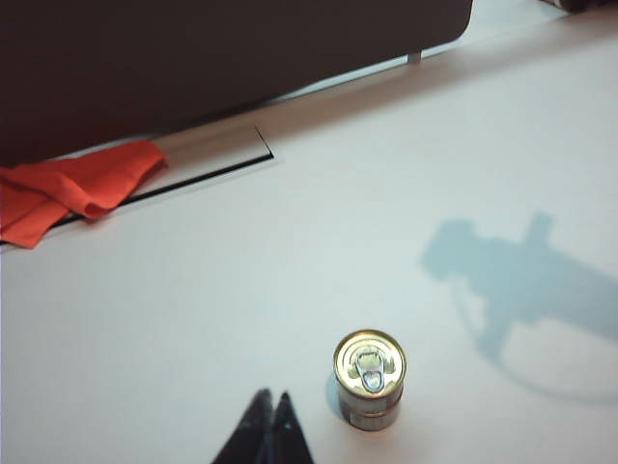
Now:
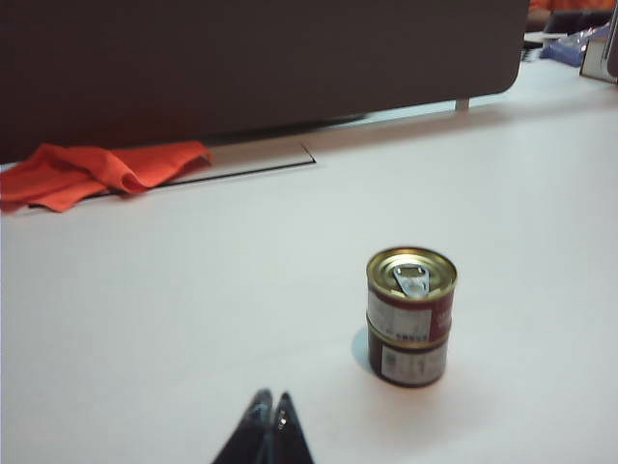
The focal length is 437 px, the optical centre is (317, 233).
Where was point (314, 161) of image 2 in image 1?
[271, 155]
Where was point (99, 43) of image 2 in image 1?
[25, 58]
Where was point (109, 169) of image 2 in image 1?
[69, 195]
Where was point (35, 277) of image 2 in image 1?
[32, 339]
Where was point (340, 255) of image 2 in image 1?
[307, 286]
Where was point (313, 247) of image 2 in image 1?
[282, 278]
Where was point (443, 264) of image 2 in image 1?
[396, 352]
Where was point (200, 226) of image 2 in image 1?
[173, 258]
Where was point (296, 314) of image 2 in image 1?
[276, 361]
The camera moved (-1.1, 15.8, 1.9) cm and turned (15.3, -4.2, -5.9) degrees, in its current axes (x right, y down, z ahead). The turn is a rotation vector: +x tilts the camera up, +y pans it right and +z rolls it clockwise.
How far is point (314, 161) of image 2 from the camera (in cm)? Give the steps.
Same point in image 1: (271, 155)
Lens distortion: small
Corrected for the turn = (271, 155) rotated by (-15.3, 4.2, 5.9) degrees = (306, 270)
Shift in y = 270 - 161 = 109 px
Pixels from centre = 270 - 233 = 37 px
Depth = (focal length * move down - pixels from centre * move ahead) / shift = (437 * 15.8 - 37 * 1.9) / 109 = (6904.6 - 70.3) / 109 = 6834.3 / 109 = 62.7 cm
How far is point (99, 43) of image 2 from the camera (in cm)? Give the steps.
Same point in image 1: (25, 58)
Lens distortion: small
Corrected for the turn = (25, 58) rotated by (-15.3, 4.2, 5.9) degrees = (99, 164)
Shift in y = 164 - 43 = 121 px
Pixels from centre = 164 - 233 = -69 px
Depth = (focal length * move down - pixels from centre * move ahead) / shift = (437 * 15.8 - (-69) * 1.9) / 121 = (6904.6 - (-131.1)) / 121 = 7035.7 / 121 = 58.1 cm
